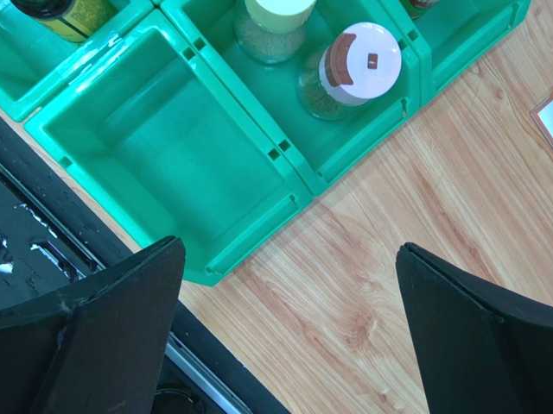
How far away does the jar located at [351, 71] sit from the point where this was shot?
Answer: 9.2 in.
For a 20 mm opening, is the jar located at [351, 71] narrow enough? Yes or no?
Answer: No.
